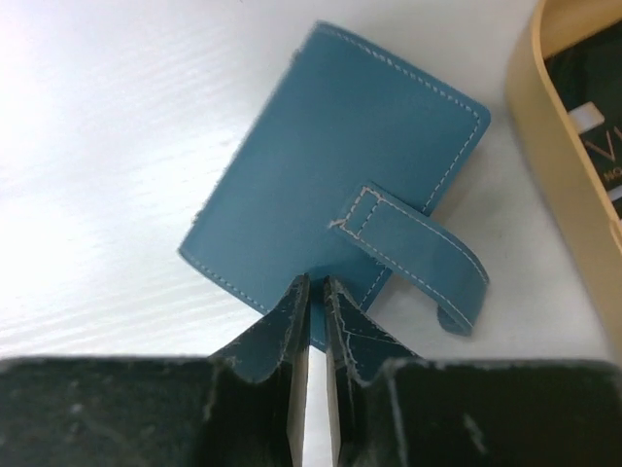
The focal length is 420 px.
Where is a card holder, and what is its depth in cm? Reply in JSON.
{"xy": [363, 136], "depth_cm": 14.5}
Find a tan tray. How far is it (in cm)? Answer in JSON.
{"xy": [567, 19], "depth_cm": 14.5}
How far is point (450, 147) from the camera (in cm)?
14.0
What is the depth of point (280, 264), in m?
0.150
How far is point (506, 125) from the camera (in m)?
0.164
